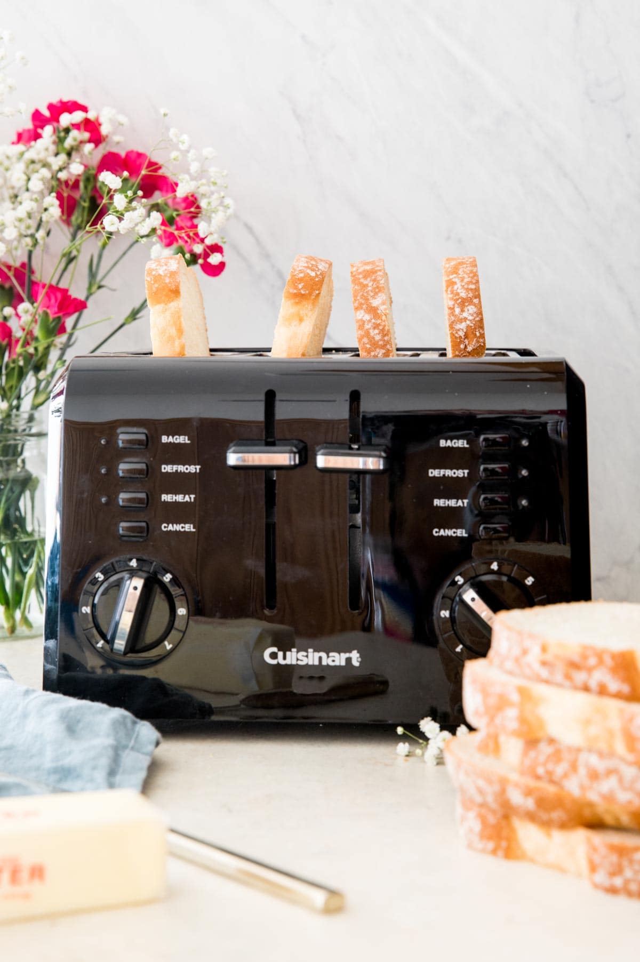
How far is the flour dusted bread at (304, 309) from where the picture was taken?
Roughly 767 mm

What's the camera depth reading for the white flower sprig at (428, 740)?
Roughly 706 mm

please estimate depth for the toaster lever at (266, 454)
Roughly 702 mm

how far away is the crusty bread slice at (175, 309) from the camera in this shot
Roughly 760 mm

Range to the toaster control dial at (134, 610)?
Roughly 700 mm

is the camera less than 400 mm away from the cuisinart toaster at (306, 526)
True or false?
False

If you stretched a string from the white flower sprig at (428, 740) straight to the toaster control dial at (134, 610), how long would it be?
Roughly 163 mm

